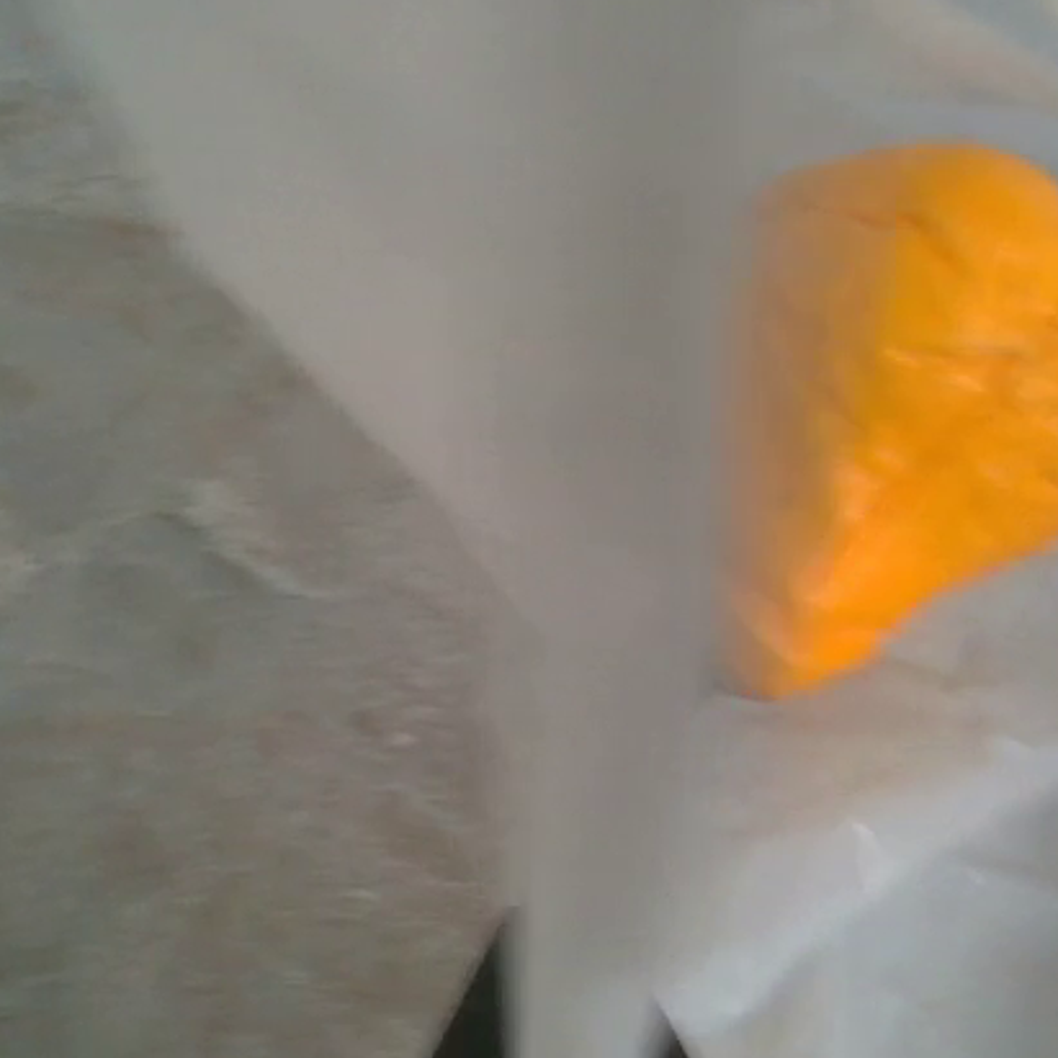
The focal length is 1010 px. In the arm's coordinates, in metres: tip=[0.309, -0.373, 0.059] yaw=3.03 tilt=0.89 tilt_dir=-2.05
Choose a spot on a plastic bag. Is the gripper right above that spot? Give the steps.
Plastic bag: at (1000, 943)
Spot straight below the gripper: (406, 959)
Offset right in the image ~ 0.111 m
Offset up in the image ~ 0.001 m
Image right, in the arm's axes = (cos(yaw), sin(yaw)) = (cos(3.03), sin(3.03)) = (-0.994, 0.111)
Image up, in the arm's axes = (-sin(yaw), cos(yaw)) = (-0.111, -0.994)
Move = offset right * image right + offset up * image up = 0.111 * (-0.994, 0.111) + 0.001 * (-0.111, -0.994) = (-0.110, 0.011) m
Target = tip + move = (0.309, -0.373) + (-0.110, 0.011) = (0.199, -0.362) m
Distance to move = sqrt((-0.110)**2 + 0.011**2) = 0.111 m
Lined up (within 0.02 m)? 0.111 >= 0.02, so no
